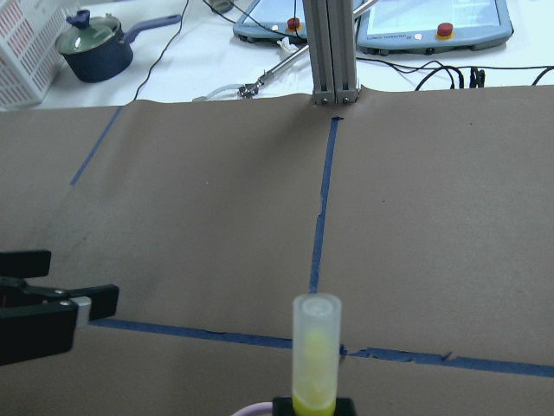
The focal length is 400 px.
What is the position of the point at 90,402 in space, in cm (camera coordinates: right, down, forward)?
(-19.0, 19.8, 40.4)

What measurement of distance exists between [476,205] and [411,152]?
0.111 metres

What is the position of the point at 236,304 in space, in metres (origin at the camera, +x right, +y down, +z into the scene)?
(-0.046, 0.108, 0.441)

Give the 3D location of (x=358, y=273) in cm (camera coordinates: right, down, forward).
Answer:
(8.8, 7.3, 43.6)

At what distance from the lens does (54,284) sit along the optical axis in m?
0.509

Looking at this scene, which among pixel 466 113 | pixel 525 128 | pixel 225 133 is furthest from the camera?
pixel 225 133

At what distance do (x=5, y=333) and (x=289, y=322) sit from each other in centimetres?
26.9

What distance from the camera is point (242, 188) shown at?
55.0cm

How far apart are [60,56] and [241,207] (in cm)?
87.6

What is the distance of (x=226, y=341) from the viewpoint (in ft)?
1.368

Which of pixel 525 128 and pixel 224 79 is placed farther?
pixel 224 79

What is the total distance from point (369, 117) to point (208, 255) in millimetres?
306

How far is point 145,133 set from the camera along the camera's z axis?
0.671 metres

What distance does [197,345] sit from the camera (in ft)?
1.379

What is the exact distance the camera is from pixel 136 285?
0.483 meters

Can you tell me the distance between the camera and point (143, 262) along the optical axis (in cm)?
50.4

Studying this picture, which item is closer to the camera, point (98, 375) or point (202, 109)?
point (98, 375)

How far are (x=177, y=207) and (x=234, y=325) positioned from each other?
0.200 m

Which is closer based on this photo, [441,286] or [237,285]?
[441,286]

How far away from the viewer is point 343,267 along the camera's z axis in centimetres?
44.5

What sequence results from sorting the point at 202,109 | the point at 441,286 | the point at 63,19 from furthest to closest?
the point at 63,19 > the point at 202,109 > the point at 441,286

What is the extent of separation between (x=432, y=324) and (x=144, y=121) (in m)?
0.553

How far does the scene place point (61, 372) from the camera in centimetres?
43.1
